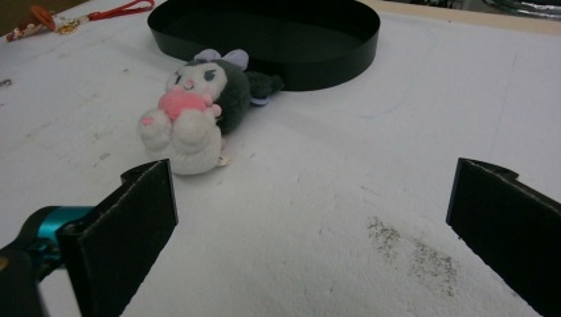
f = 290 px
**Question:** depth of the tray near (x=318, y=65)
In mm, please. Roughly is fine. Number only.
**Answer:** 251

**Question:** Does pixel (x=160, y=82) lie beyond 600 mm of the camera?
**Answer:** No.

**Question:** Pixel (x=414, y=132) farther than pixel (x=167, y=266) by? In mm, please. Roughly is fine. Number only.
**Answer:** 50

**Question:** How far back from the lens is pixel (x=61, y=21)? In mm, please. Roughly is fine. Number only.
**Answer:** 480

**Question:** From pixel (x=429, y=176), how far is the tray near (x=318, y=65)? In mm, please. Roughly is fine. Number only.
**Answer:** 129

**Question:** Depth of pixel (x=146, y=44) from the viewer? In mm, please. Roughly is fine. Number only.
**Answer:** 380

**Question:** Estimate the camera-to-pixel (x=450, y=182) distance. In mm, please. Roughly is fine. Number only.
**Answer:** 186

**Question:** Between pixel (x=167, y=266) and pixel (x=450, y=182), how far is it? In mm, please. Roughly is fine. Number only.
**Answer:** 184

